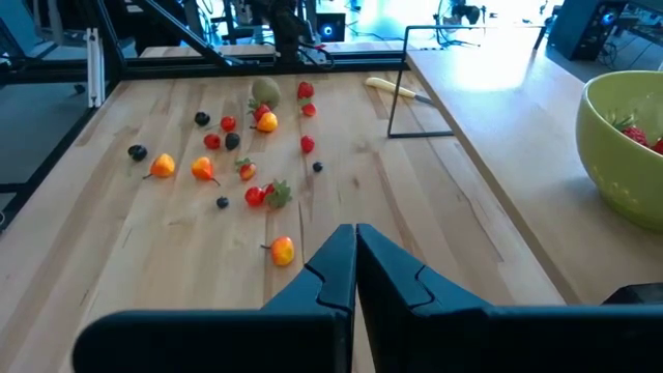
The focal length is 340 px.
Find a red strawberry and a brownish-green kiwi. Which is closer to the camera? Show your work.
Red strawberry: pixel (307, 140), depth ≈ 53.0 cm
Brownish-green kiwi: pixel (265, 91), depth ≈ 61.0 cm
Comparison: 53.0 < 61.0
Closer to the camera: red strawberry
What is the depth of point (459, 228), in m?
0.42
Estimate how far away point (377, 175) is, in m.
0.49
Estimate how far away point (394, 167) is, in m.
0.51
